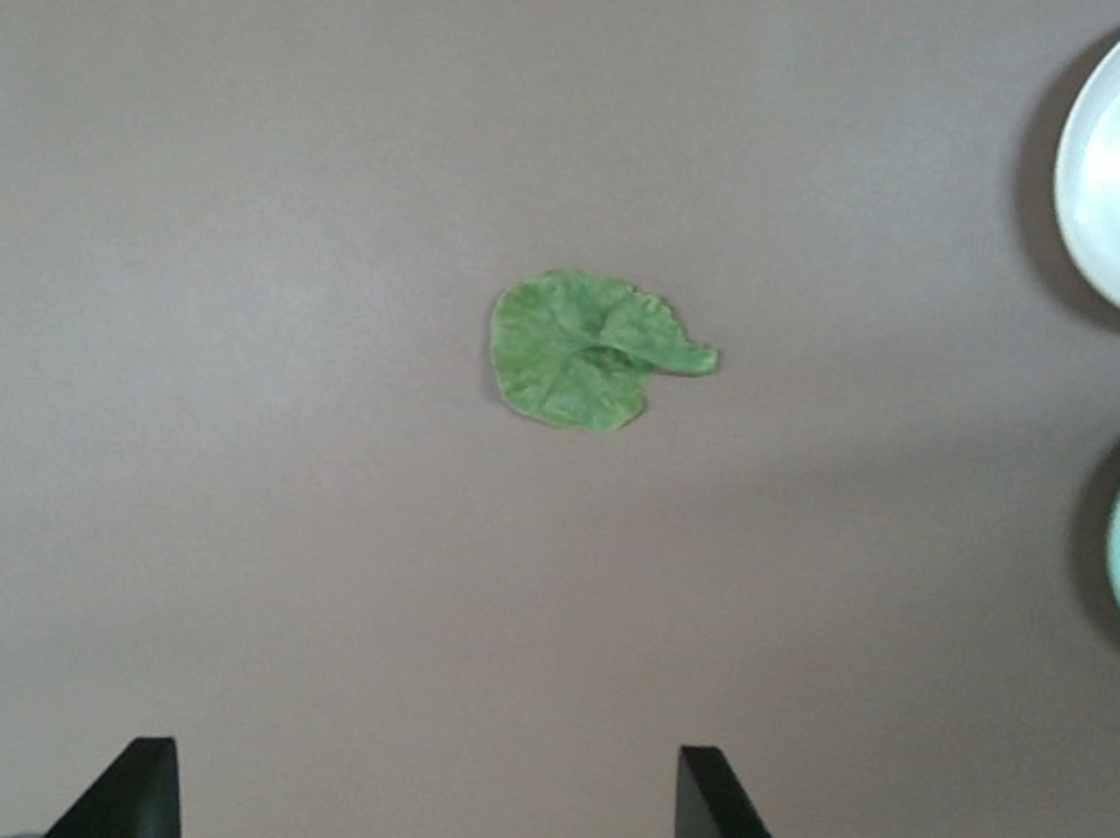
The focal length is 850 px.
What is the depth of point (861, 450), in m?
0.564
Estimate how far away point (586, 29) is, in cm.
53.9
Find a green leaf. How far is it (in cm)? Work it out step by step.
Location: (579, 339)
Endpoints: (492, 350), (712, 350)
Size in the image = 712 - 492 = 220 px
Physical size: about 14.7 cm
Distance = focal length * physical size / size in the image = 850 * 14.7 / 220 = 56.8 cm
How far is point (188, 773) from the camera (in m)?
0.646
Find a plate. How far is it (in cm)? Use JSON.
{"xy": [1114, 175], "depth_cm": 51.7}
